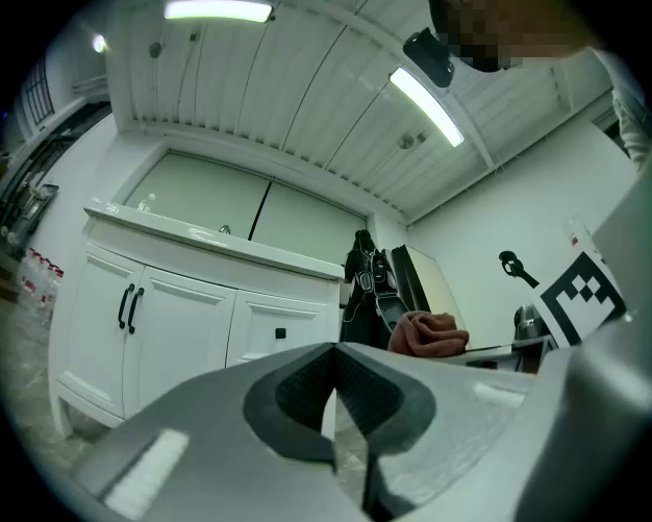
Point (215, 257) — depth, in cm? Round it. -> 42 cm
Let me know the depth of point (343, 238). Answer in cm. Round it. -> 242 cm
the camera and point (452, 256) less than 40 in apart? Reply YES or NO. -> NO
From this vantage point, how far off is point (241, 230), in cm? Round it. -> 173 cm
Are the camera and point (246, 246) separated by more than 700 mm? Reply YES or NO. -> NO
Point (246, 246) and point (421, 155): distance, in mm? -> 2601 mm
